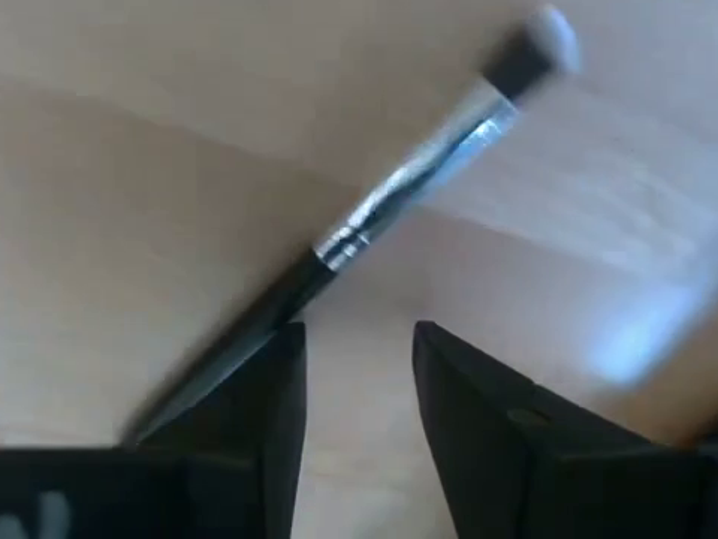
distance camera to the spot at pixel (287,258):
10.2cm
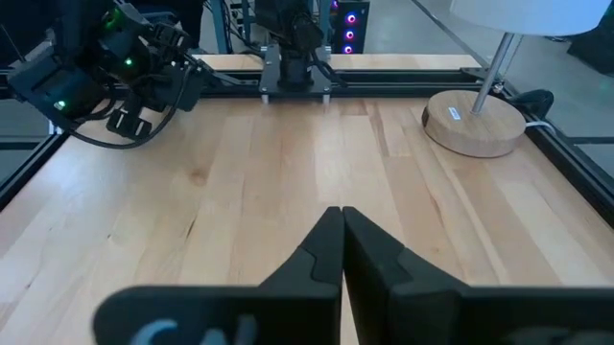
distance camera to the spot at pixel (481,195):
40.3cm
